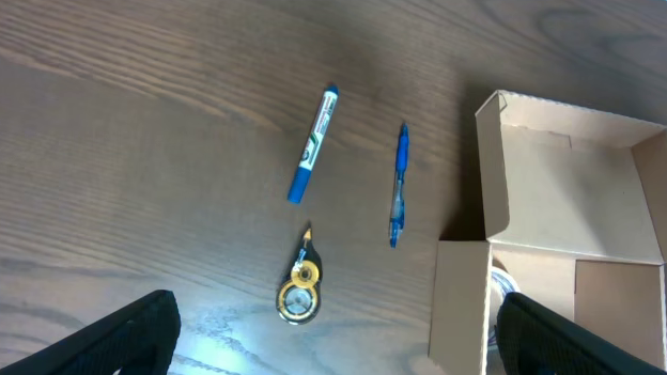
i need the depth for pixel <47, 245>
Give it in cm. Digits only. Answer: 33.8
What's the camera depth reading for pixel <525, 345> in cm? Digits only. Answer: 8.2
depth of pixel <381, 264>
Give it in cm. Digits only. Answer: 39.0
Please compute the straight-line distance between pixel <595, 112> and pixel <308, 284>. Give it in cm. Digits only. Answer: 33.1
How far into the scene is pixel <12, 136>, counting from the camera in cm? Digits only. Answer: 34.5
